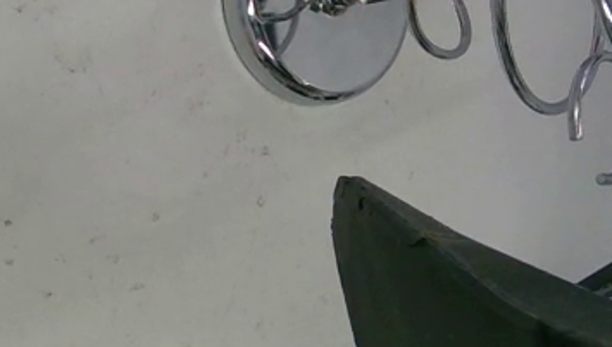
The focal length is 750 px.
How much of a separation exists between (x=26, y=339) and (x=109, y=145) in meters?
0.123

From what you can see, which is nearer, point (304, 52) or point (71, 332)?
point (71, 332)

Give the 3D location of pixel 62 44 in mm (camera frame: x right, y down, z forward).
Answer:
(-143, -76, 419)

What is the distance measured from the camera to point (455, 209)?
2.048 ft

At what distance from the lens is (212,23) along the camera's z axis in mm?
481

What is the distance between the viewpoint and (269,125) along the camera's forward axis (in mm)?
512

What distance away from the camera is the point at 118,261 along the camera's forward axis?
0.451m

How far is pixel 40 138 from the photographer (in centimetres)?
41.5

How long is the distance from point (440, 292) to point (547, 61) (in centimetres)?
61.6

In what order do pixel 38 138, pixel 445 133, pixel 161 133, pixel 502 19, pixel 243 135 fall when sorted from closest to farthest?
pixel 502 19
pixel 38 138
pixel 161 133
pixel 243 135
pixel 445 133

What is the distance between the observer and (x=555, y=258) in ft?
2.294

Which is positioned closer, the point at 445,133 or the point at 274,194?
the point at 274,194

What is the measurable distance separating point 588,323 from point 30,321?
390 mm

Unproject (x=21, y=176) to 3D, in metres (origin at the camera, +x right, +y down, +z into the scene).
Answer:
(-0.163, 0.003, 0.410)

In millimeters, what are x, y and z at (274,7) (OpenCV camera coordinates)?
(-21, -108, 486)

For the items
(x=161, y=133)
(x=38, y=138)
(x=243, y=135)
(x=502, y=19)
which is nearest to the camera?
(x=502, y=19)

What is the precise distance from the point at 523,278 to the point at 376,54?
448mm

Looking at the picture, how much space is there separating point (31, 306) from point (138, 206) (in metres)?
0.088

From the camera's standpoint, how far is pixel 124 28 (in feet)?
1.453

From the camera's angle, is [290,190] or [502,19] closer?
[502,19]

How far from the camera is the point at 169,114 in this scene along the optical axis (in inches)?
18.32

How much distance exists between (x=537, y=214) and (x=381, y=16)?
0.244 m

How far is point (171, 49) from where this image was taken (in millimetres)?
463
